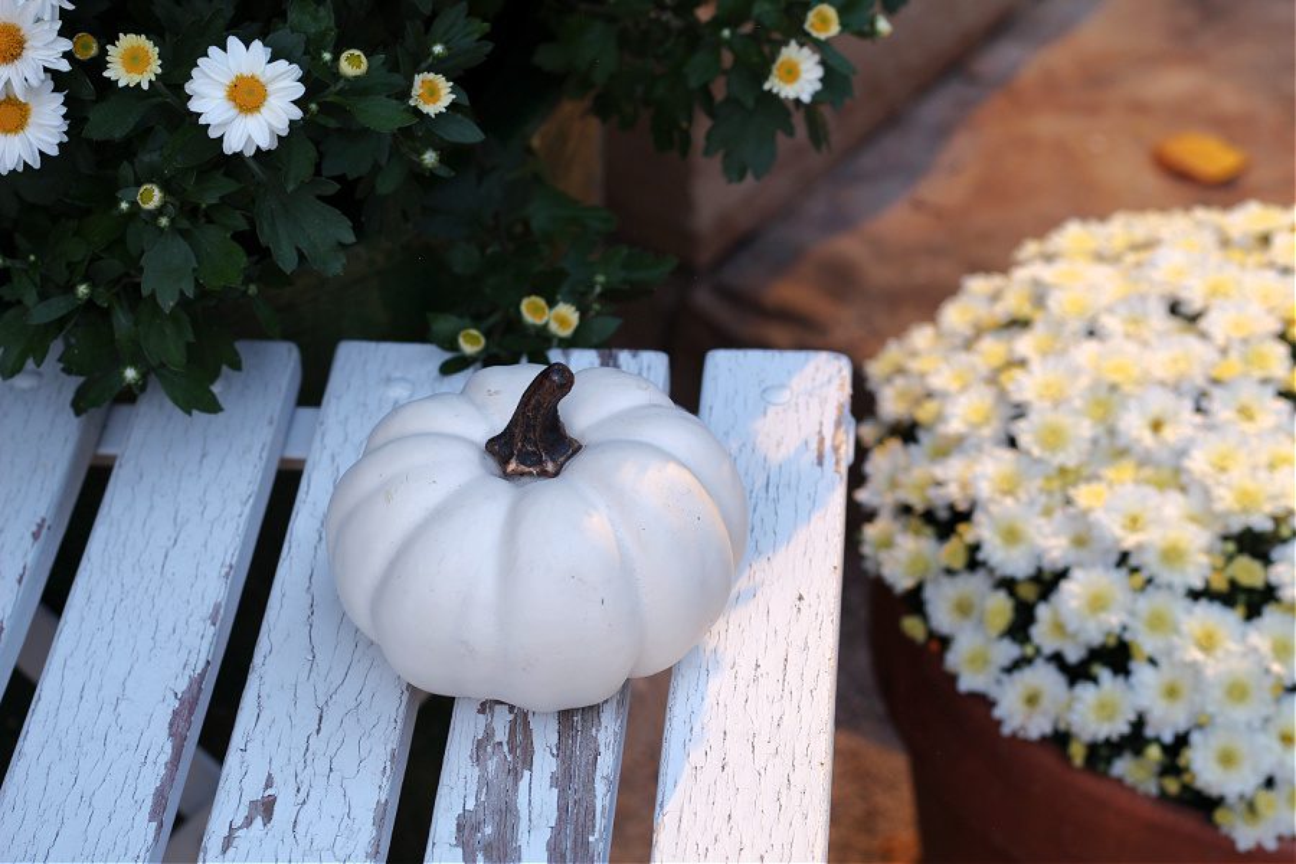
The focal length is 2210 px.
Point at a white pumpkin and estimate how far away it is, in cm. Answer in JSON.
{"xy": [536, 536], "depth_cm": 76.0}
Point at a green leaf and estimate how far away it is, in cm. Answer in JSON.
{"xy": [303, 226], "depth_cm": 82.0}
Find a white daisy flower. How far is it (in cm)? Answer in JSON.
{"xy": [245, 95], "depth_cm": 78.4}
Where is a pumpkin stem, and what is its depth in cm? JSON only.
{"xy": [537, 429], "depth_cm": 78.4}
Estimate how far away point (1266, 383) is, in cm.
101.1
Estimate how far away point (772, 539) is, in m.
0.862
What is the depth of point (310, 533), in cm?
87.3
